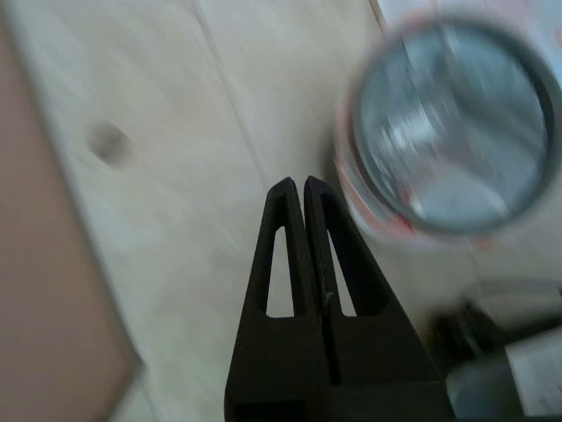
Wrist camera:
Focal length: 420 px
For this image, determine the depth of point <143, 194>. (Unit: cm) Use a full sentence.
Judging by eye, point <143, 194> is 65.9cm from the camera.
Give the depth of point <448, 209> relative to the camera. (Unit: cm) Use a full sentence.
In camera coordinates, point <448, 209> has a depth of 45.2cm.
Roughly how far is point <143, 194> from point <185, 237> in the actual scene (cm)? Use a full sentence.
Point <185, 237> lies at a distance from point <143, 194> of about 9.7cm.
What's the depth to point <210, 41> (cm)? Use a full sentence.
The estimated depth of point <210, 41> from the camera is 69.4cm.
